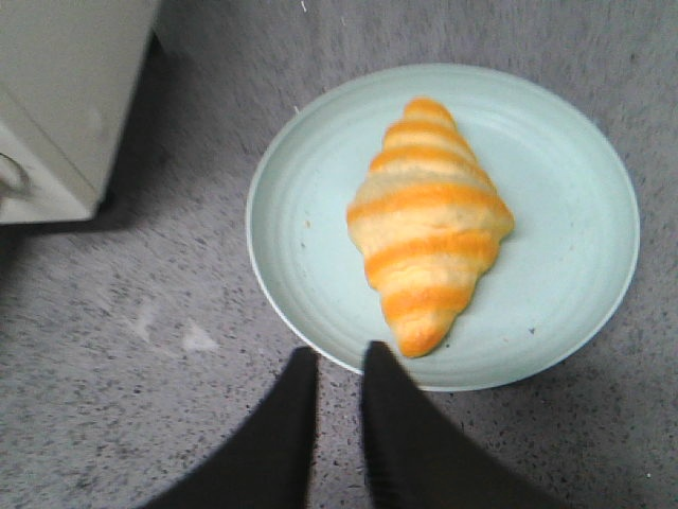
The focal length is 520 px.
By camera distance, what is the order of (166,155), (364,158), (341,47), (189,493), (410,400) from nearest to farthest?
(189,493)
(410,400)
(364,158)
(166,155)
(341,47)

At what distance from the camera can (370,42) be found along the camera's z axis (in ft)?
1.24

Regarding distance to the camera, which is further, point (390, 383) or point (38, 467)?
point (38, 467)

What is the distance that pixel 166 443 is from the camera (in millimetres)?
252

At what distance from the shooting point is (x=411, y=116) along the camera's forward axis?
302 mm

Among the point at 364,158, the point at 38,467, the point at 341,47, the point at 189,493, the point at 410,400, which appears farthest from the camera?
the point at 341,47

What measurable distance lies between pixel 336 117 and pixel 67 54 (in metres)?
0.15

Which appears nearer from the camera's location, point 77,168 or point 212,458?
point 212,458

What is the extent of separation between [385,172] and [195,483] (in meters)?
0.22

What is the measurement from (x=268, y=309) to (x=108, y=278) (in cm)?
9.8

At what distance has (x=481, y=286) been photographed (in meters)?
0.27

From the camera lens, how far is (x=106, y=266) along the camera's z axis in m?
0.31

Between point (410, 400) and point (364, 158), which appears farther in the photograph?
point (364, 158)

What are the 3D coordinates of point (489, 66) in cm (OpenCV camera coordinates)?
(9.9, -12.0, 35.3)

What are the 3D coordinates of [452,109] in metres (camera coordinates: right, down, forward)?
(0.068, -0.083, 0.323)

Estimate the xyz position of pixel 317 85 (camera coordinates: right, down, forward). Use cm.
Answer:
(-1.8, -11.0, 36.2)

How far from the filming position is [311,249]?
0.29 meters

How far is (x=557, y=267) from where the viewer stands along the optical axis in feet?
0.89

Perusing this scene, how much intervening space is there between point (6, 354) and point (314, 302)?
17.0 cm

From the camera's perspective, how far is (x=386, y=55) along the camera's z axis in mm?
369

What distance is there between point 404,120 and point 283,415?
0.784 feet

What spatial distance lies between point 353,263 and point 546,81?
0.593 feet

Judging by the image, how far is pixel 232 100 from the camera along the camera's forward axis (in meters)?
0.36
